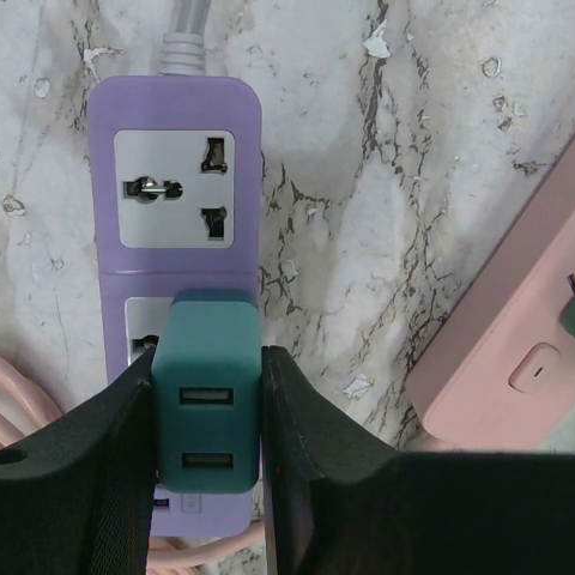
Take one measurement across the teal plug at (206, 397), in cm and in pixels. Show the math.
Physical size ~ 5.5 cm
Endpoints: (206, 290), (206, 492)
Size in pixels = 492 - 290 = 202 px
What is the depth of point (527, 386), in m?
0.17
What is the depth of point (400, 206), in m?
0.18
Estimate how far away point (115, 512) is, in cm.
7.4
